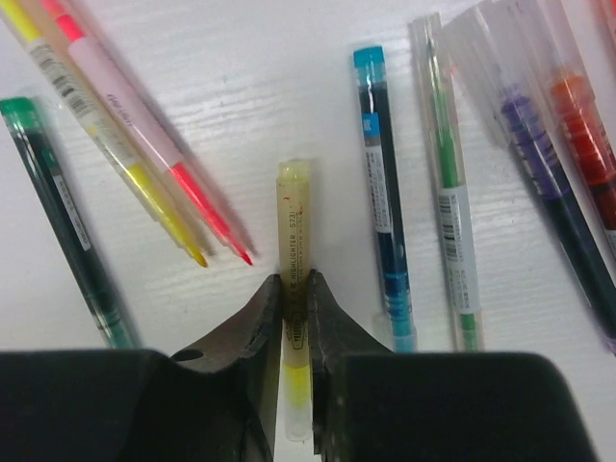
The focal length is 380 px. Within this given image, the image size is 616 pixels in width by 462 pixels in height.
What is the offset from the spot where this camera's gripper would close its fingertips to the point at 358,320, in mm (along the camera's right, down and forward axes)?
(25, 16, 3)

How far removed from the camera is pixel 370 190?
134 mm

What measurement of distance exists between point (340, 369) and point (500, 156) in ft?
0.38

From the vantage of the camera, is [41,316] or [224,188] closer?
[224,188]

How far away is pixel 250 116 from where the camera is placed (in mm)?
129

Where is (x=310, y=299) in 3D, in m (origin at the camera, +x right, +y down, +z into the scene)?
(0.000, 0.020, 0.116)

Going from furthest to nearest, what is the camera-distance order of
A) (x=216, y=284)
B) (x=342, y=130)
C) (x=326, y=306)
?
(x=216, y=284), (x=342, y=130), (x=326, y=306)

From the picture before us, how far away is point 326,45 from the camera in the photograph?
0.391 feet

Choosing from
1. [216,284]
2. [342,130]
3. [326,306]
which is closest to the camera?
[326,306]

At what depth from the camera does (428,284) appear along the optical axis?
14.4 centimetres

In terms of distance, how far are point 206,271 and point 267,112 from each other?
0.216 ft

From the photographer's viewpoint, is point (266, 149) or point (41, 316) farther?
point (41, 316)

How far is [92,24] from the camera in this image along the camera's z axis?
122 millimetres

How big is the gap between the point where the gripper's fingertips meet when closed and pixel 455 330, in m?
0.07

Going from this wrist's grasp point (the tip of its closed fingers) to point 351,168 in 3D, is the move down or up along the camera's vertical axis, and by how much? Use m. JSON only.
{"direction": "up", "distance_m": 0.042}

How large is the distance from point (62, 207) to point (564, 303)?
0.632 feet

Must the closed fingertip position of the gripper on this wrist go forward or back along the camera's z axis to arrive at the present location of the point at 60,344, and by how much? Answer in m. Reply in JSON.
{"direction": "forward", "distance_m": 0.019}

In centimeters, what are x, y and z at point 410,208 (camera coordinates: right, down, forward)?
(3.6, -0.9, 13.4)

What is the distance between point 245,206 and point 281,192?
0.02m

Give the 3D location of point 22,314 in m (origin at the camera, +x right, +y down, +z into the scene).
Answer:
(-0.125, 0.035, 0.164)

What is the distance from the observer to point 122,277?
15.4 centimetres

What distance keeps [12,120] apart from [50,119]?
0.01 meters

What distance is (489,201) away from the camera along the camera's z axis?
132mm

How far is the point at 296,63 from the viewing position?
12.2 centimetres

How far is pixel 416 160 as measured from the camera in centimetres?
12.9

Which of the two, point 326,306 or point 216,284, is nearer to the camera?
point 326,306

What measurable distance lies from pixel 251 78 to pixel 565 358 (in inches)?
6.32
